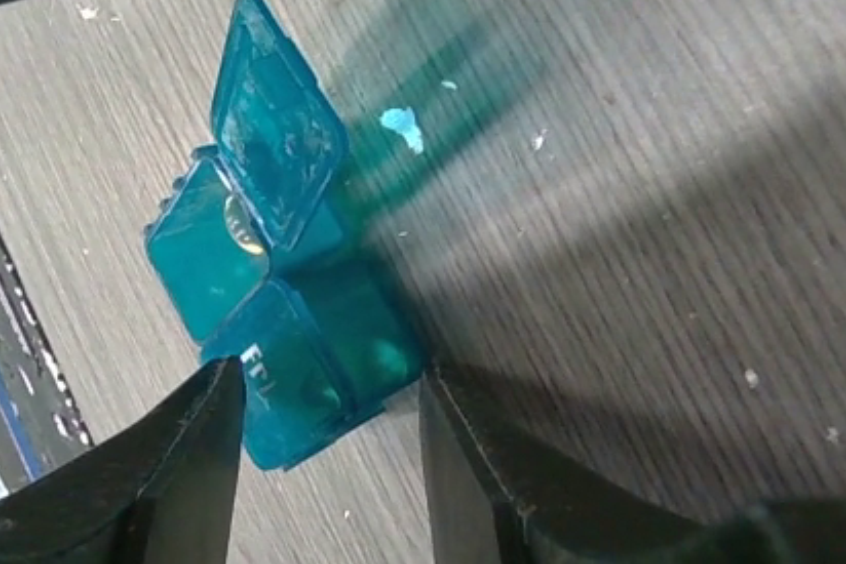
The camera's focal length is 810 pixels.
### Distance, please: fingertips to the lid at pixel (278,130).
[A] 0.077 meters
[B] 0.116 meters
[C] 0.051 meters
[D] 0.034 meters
[C]

